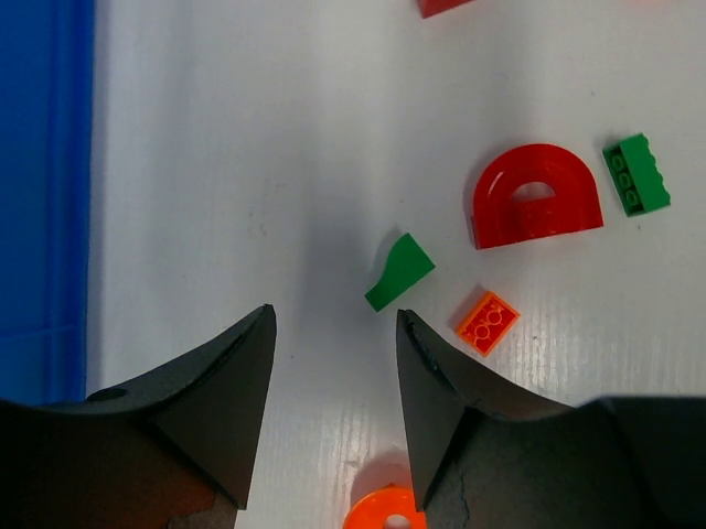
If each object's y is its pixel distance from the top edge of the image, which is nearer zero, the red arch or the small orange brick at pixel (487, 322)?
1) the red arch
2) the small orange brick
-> 1
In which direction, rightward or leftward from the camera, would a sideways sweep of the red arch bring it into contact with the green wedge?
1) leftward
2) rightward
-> 1
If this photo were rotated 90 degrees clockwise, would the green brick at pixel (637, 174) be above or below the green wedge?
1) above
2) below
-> 2
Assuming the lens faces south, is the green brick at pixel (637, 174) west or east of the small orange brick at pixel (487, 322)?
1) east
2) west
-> 2
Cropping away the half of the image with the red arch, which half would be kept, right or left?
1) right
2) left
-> 2
